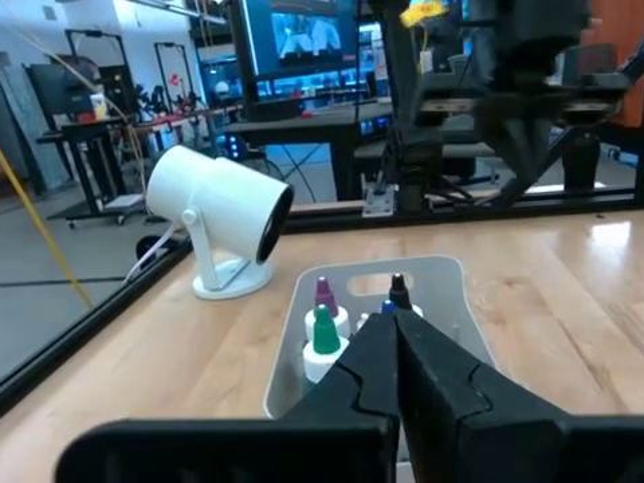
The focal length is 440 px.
* **the point at 501,230 depth from viewpoint:** 654 mm
* **the point at 388,22 camera distance:** 637 mm
* **nearer of the point at 208,220 and the point at 62,109:** the point at 208,220
* **the point at 81,124 camera depth:** 3583 mm
* **the point at 61,290 depth estimate:** 2743 mm
* **distance camera to the point at 196,451:** 35 mm
* **straight-line distance the point at 62,109 to the point at 208,220:** 3830 mm
